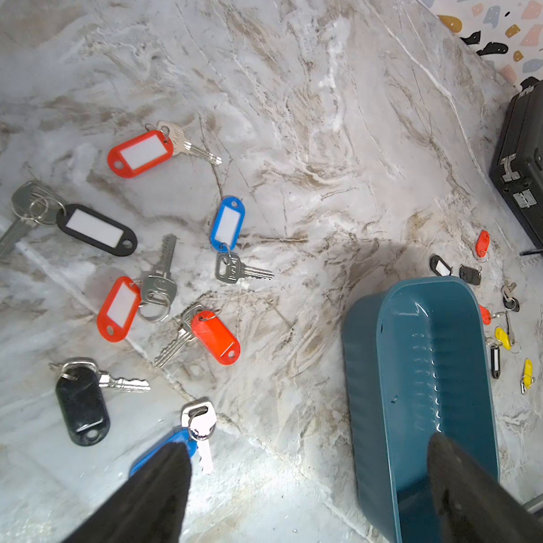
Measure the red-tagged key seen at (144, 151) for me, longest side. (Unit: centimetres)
around 4.7 centimetres
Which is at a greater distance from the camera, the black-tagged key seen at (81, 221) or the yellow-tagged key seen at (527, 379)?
I think the yellow-tagged key.
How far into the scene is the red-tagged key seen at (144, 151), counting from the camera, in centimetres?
About 23.0 centimetres.
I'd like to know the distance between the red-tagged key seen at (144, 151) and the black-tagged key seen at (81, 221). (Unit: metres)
I'd say 0.066 metres.
